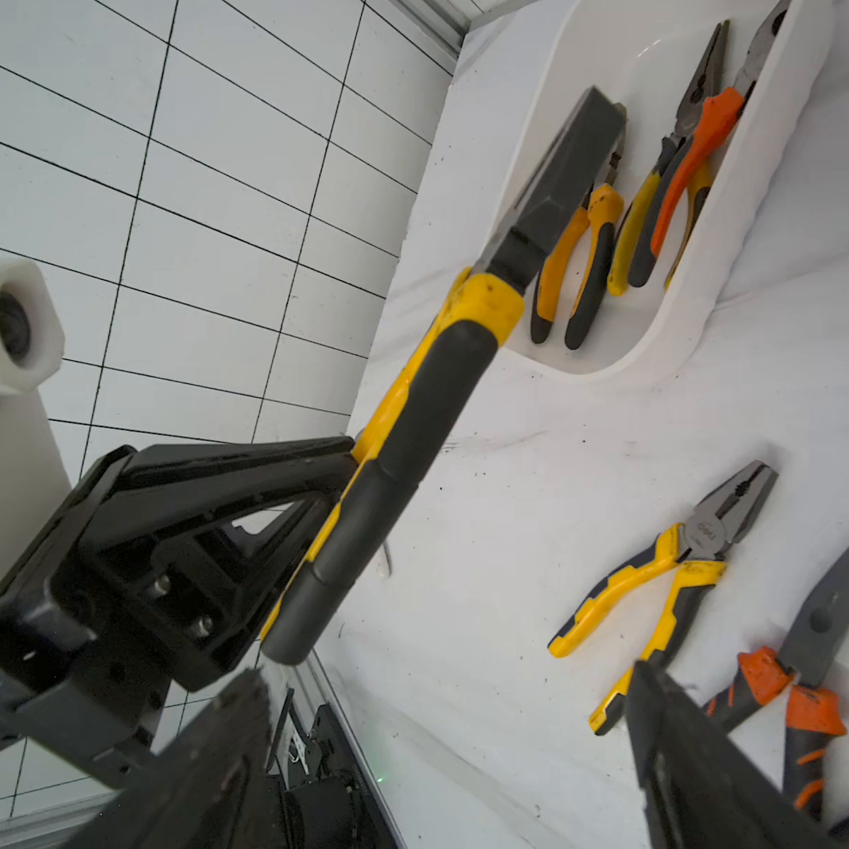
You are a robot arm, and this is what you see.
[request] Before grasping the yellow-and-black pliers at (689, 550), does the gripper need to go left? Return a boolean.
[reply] false
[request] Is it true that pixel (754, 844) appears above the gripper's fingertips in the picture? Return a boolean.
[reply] false
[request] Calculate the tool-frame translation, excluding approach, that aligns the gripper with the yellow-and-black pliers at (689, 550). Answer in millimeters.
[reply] right 130 millimeters and down 86 millimeters
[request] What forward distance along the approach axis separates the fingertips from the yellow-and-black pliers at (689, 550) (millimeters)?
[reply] approximately 144 millimeters
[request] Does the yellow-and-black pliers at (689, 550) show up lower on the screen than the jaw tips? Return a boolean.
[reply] false
